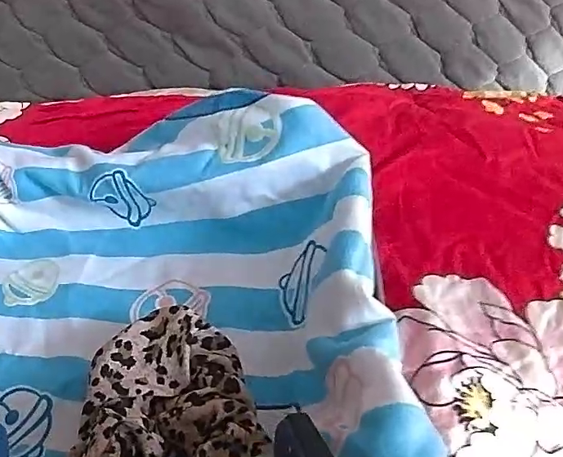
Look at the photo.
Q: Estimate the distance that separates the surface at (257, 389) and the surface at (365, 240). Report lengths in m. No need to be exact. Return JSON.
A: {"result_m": 0.07}
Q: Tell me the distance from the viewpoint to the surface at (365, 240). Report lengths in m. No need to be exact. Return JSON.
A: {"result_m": 0.20}
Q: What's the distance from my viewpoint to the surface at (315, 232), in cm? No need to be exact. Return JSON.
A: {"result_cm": 24}
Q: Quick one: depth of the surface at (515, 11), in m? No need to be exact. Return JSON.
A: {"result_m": 0.45}
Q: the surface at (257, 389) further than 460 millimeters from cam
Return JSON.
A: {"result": false}
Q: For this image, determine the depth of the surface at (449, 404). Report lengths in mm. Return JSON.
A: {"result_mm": 187}
